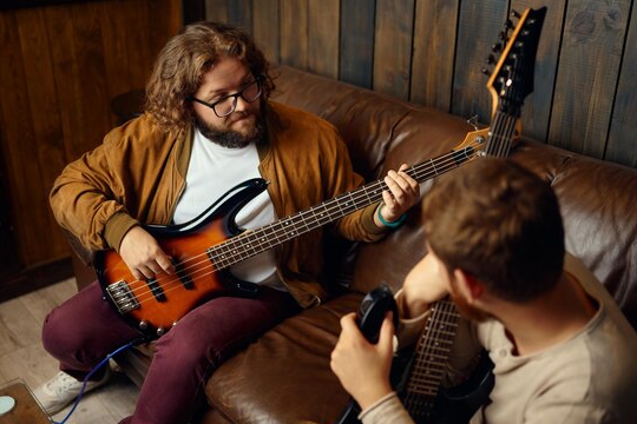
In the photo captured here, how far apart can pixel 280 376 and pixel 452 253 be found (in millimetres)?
753

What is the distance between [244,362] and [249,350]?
0.05m

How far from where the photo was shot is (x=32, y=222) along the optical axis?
256 centimetres

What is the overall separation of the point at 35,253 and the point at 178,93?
127 centimetres

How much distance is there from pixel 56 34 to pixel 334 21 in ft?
3.25

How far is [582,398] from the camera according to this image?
2.93 ft

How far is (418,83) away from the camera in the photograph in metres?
2.05

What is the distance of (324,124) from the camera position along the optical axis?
1.83 meters

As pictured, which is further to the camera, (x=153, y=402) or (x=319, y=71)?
(x=319, y=71)

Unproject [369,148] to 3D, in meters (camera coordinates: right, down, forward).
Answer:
(0.14, -0.18, 1.88)

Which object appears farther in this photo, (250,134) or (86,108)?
(86,108)

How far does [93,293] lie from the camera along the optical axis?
72.0 inches

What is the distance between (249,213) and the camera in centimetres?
172

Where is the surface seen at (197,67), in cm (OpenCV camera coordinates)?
(-30, -36, 166)

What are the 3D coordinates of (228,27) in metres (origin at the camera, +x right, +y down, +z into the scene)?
(-0.23, -0.48, 1.74)

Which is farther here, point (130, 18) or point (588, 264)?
point (130, 18)

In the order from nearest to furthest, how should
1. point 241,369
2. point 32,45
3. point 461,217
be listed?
point 461,217, point 241,369, point 32,45

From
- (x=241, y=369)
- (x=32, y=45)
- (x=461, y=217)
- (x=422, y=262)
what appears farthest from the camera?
(x=32, y=45)

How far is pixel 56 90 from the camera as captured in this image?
8.04ft

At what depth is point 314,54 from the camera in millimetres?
2377

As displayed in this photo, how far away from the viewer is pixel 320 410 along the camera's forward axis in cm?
141

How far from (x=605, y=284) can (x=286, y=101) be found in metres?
1.15

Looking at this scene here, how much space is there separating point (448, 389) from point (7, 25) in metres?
1.91
